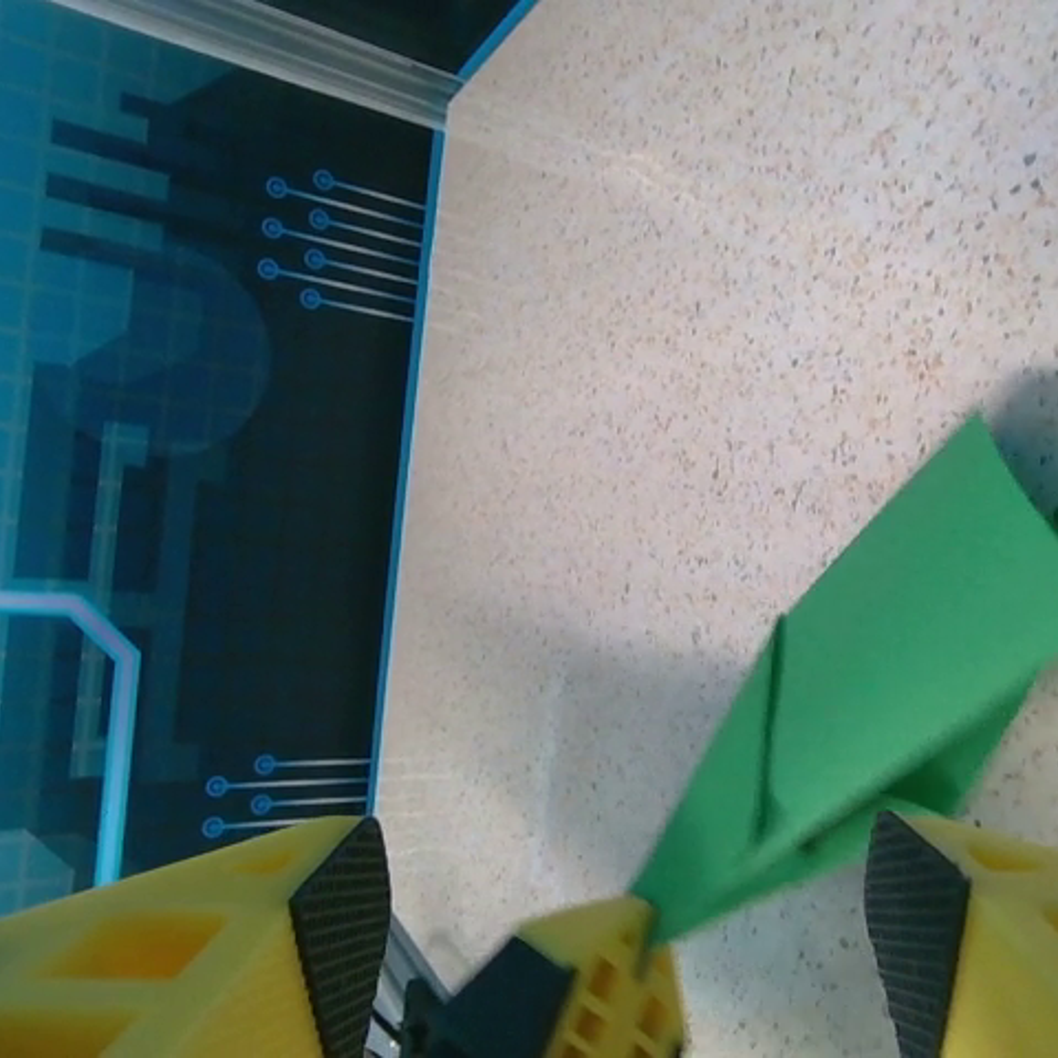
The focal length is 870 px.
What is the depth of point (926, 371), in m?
0.29
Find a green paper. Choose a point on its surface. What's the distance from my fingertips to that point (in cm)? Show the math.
Where the fingertips would meet: pixel (628, 858), depth: about 9.3 cm
Green paper: pixel (880, 699), depth: about 22.7 cm
Forward = object depth - fingertip depth = 22.7 - 9.3 = 13.4 cm
Right of the fingertips: about 6.8 cm
Down from the fingertips: about 0.8 cm
Total distance = sqrt(forward^2 + right^2 + down^2) = sqrt(13.4^2 + 6.8^2 + 0.8^2) = 15.0 cm
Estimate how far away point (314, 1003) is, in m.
0.07
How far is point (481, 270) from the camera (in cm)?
66.4
